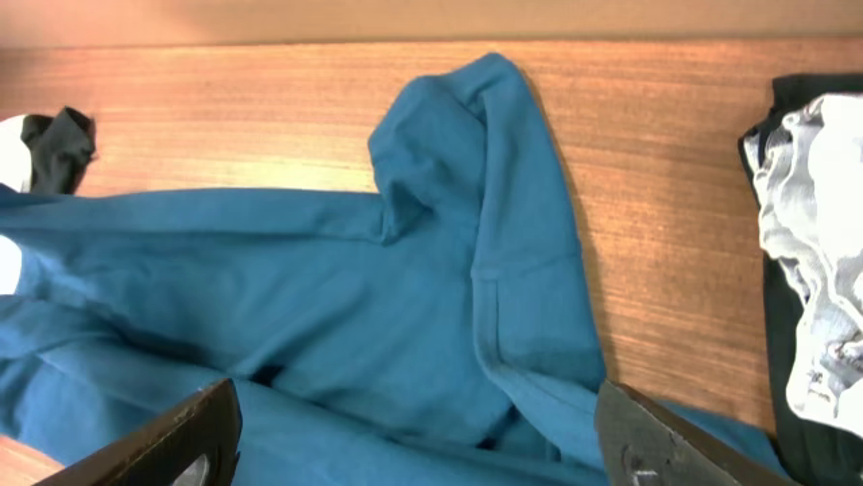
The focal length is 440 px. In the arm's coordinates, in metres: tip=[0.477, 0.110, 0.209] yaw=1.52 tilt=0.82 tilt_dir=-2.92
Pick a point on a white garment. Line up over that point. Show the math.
White garment: at (807, 181)
Going straight down, the gripper lands at: (512, 403)
Offset right in the image ≈ 0.157 m
Offset up in the image ≈ 0.105 m
Image right, in the arm's axes = (cos(yaw), sin(yaw)) = (cos(1.52), sin(1.52)) = (0.051, 0.999)
Image up, in the arm's axes = (-sin(yaw), cos(yaw)) = (-0.999, 0.051)
Move = offset right × image right + offset up × image up = 0.157 × (0.051, 0.999) + 0.105 × (-0.999, 0.051) = (-0.097, 0.162) m
Goal = tip + move = (0.477, 0.110) + (-0.097, 0.162) = (0.380, 0.272) m
Length of the move = √((-0.097)² + 0.162²) = 0.189 m
Already lined up (within 0.02 m)? 0.189 ≥ 0.02, so no
